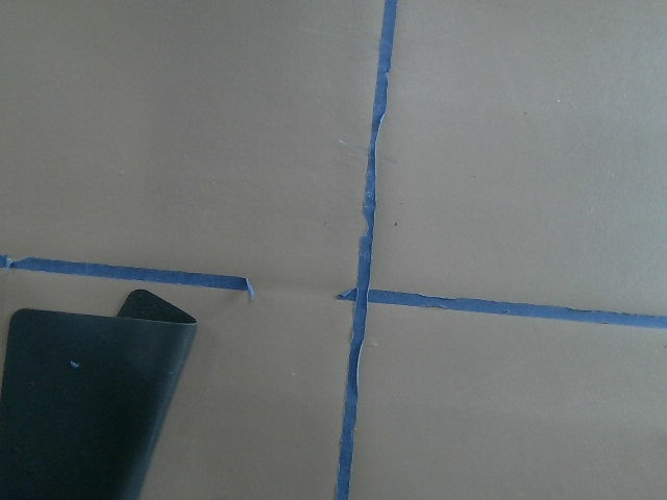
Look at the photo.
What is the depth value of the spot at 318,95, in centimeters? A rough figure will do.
38 centimeters
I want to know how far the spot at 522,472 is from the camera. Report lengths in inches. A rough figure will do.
15 inches
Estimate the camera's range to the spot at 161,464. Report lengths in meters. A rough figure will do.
0.36 meters
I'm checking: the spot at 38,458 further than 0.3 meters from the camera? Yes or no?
yes
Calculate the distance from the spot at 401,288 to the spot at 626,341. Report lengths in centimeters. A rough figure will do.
18 centimeters
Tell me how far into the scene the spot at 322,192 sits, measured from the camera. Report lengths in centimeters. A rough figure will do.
38 centimeters
